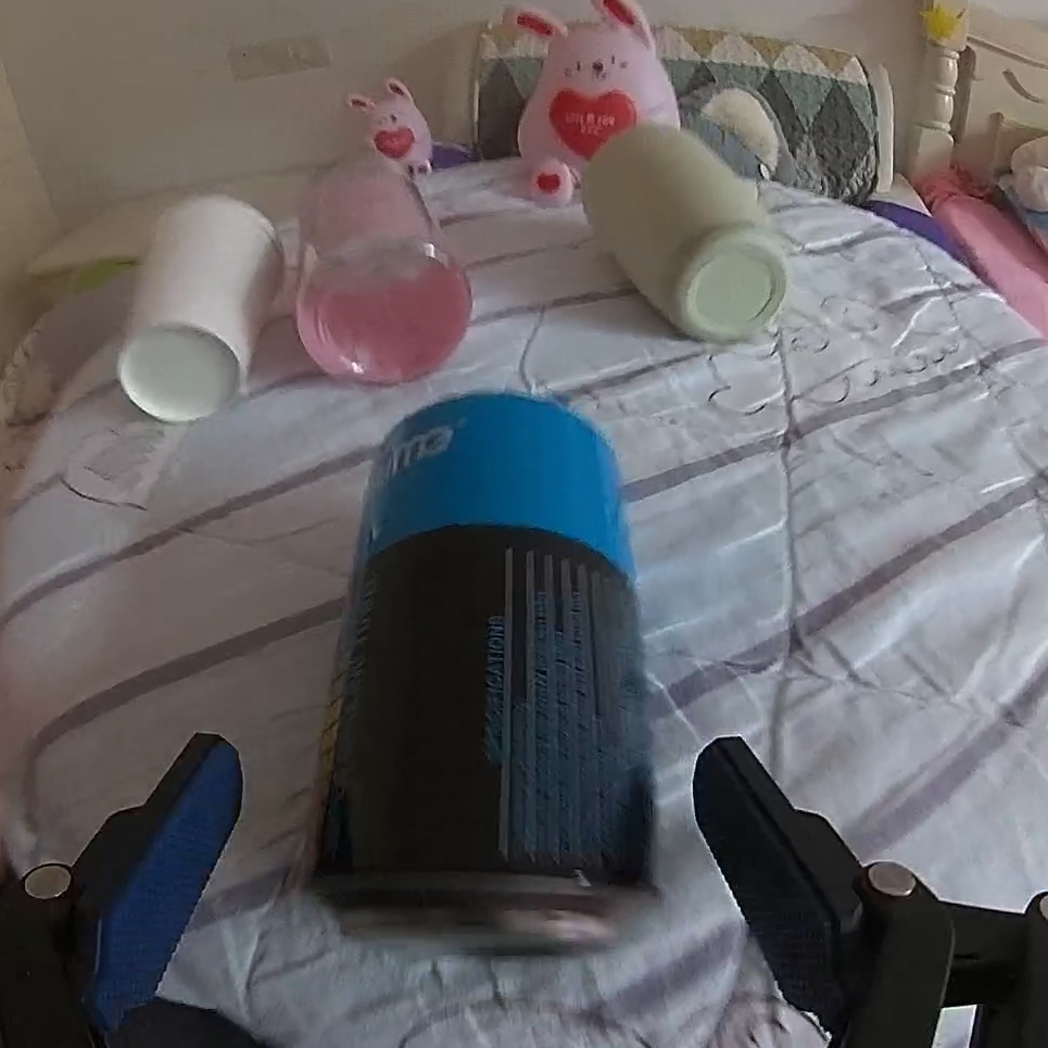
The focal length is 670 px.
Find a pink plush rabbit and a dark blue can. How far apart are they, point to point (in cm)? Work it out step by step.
Pink plush rabbit: at (600, 81), depth ≈ 34.6 cm
Dark blue can: at (485, 748), depth ≈ 9.9 cm
Difference in the image plane ≈ 35.5 cm
Depth difference = 34.6 − 9.9 = 24.7 cm
Distance = √(difference in the image plane² + depth difference²) = √(35.5² + 24.7²) = 43.2 cm
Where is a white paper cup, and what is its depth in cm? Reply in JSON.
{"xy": [214, 263], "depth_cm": 25.1}
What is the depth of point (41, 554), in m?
0.226
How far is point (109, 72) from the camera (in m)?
1.206
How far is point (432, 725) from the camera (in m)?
0.103
